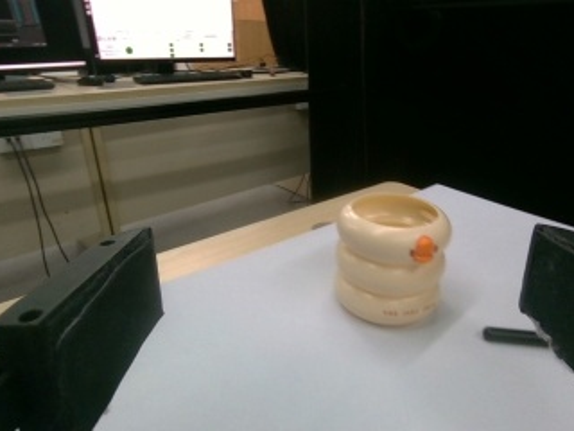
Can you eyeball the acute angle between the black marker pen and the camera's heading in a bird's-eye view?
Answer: approx. 79 degrees
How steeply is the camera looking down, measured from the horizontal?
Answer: approx. 26 degrees
